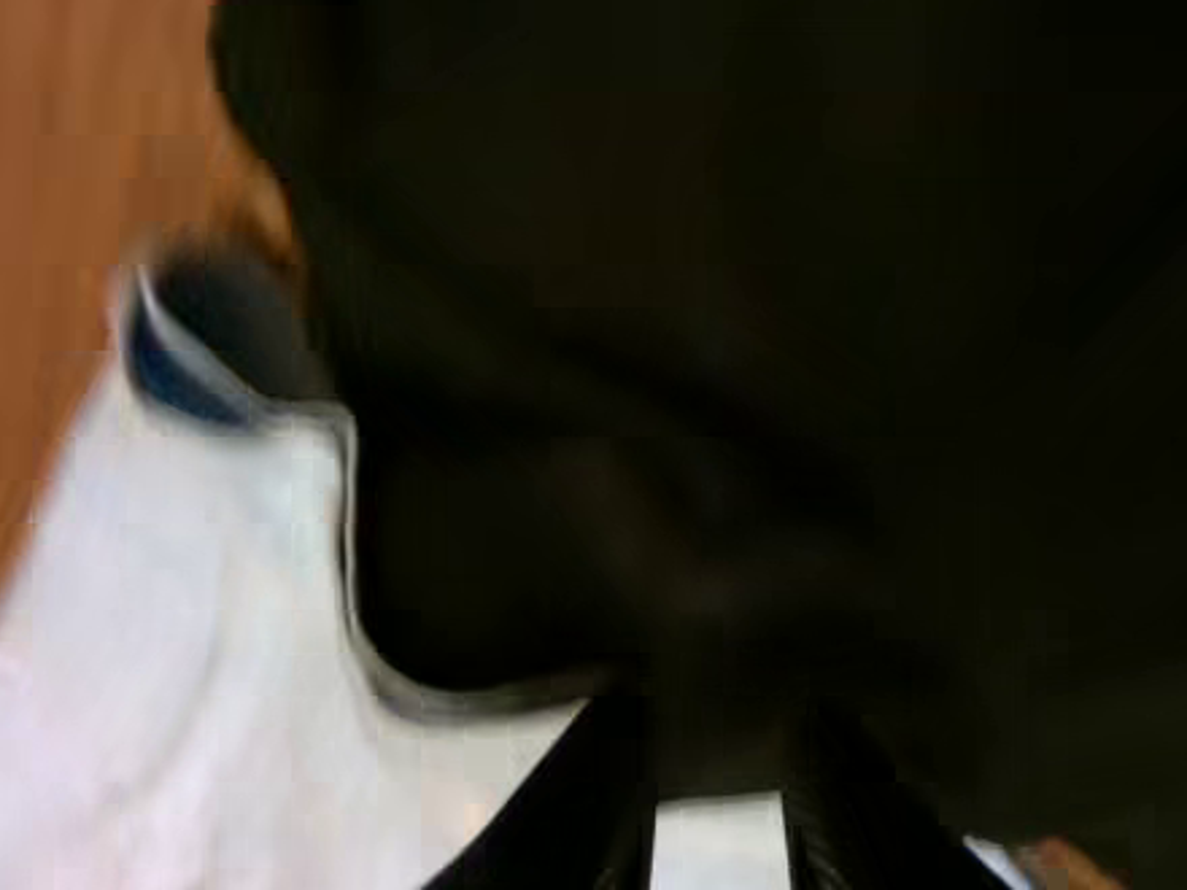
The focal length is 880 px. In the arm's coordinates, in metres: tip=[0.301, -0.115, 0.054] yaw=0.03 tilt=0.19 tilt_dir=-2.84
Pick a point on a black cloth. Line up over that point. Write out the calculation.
Black cloth: pixel (948, 281)
Going straight down, the gripper lands at: (777, 461)
Error right in the image ≈ 0.024 m
Error up in the image ≈ 0.031 m
Image right, in the arm's axes = (cos(yaw), sin(yaw)) = (cos(0.03), sin(0.03)) = (1.000, 0.030)
Image up, in the arm's axes = (-sin(yaw), cos(yaw)) = (-0.030, 1.000)
Move = error right · image right + error up · image up = 0.024 · (1.000, 0.030) + 0.031 · (-0.030, 1.000) = (0.023, 0.032) m
Goal = tip + move = (0.301, -0.115) + (0.023, 0.032) = (0.324, -0.083) m
Distance to move = √(0.023² + 0.032²) = 0.039 m
Already lined up (within 0.02 m)? 0.039 ≥ 0.02, so no
